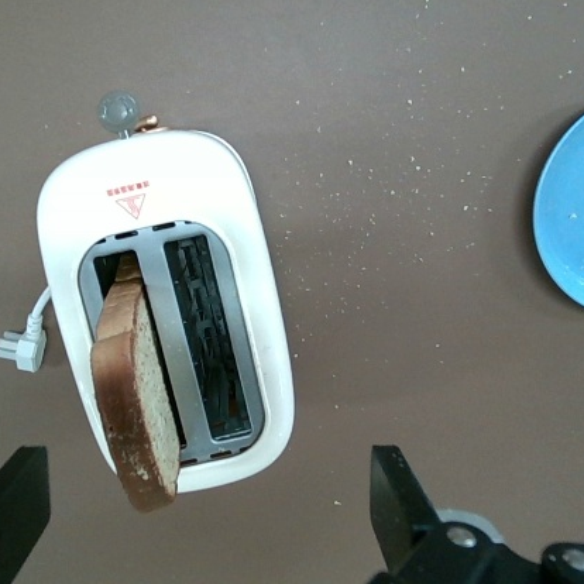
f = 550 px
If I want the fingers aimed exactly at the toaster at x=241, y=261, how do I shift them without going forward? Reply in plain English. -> Go 8 millimetres right and 43 millimetres up.
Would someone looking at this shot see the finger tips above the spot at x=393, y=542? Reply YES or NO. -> YES.
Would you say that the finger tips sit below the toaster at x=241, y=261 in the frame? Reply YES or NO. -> YES.
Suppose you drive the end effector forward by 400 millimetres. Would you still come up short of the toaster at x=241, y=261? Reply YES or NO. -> NO
